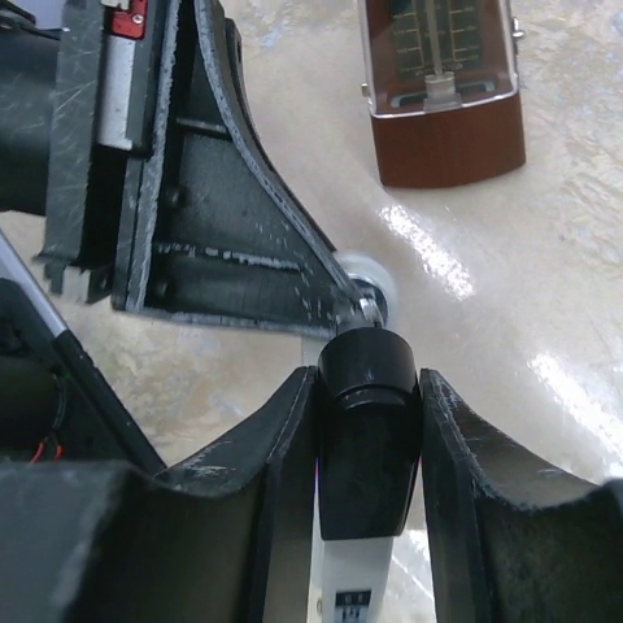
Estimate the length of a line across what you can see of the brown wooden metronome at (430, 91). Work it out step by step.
Actual size ≈ 7.7 cm
Edges: (369, 96), (518, 86)
Apparent size = √((518 - 369)² + (96 - 86)²) = 149 px
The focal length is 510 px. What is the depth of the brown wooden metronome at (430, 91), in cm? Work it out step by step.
Depth = focal length · actual size / apparent size = 510 · 7.7 / 149 = 26.4 cm
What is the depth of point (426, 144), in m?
0.289
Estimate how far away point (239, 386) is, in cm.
33.6
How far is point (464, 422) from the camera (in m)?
0.100
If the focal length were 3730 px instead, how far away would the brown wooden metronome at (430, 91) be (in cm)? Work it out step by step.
Depth = focal length · actual size / apparent size = 3730 · 7.7 / 149 = 192.8 cm
